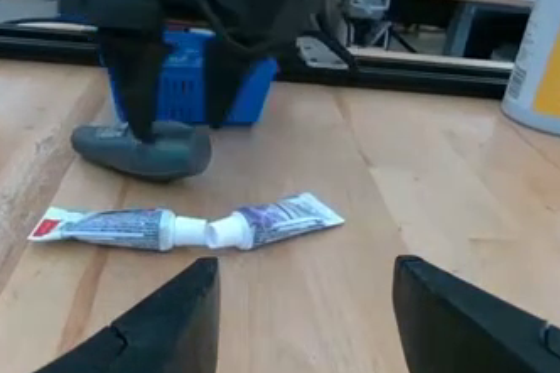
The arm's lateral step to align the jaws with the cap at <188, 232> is 4.8 cm to the left.
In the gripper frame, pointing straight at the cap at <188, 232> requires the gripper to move down.
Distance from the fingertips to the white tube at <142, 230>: 22.6 cm.
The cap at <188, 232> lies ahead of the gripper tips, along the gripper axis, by 20.3 cm.
